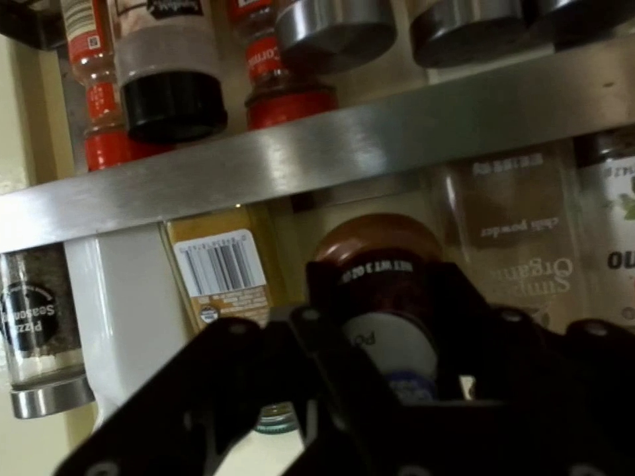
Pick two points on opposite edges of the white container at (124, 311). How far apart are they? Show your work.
True size ≈ 5.0 cm
Opposite edges: (80, 333), (188, 315)
Apparent size = √((188 - 80)² + (333 - 315)²) = 109 px
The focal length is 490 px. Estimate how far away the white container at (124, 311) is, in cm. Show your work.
Depth = focal length × true size / apparent size = 490 × 5.0 / 109 = 22.5 cm
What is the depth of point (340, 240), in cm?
15.6
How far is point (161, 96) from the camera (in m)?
0.19
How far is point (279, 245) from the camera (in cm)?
20.3
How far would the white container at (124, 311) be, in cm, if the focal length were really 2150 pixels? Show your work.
Depth = focal length × true size / apparent size = 2150 × 5.0 / 109 = 98.6 cm
